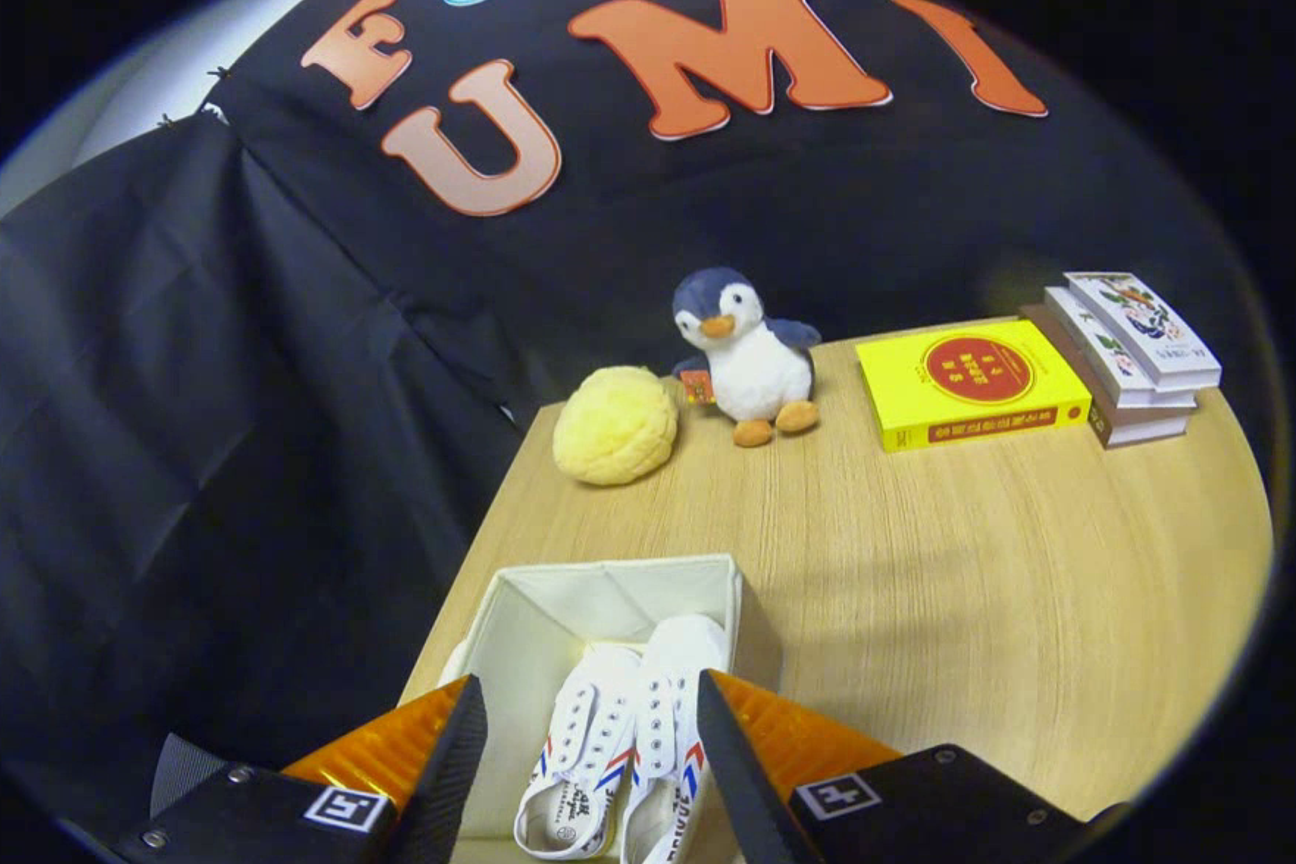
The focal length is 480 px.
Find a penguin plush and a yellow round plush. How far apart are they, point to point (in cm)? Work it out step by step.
Penguin plush: pixel (751, 344), depth ≈ 49.1 cm
Yellow round plush: pixel (614, 432), depth ≈ 55.9 cm
Offset across the image ≈ 18.5 cm
Depth offset = 55.9 − 49.1 = 6.8 cm
Total distance = √(offset across the image² + depth offset²) = √(18.5² + 6.8²) = 19.7 cm
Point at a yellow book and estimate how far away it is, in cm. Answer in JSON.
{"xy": [973, 381], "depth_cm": 37.9}
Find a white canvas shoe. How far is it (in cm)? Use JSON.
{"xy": [575, 773], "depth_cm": 28.5}
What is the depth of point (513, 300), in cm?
90.6
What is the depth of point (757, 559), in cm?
44.5
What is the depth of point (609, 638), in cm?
40.0
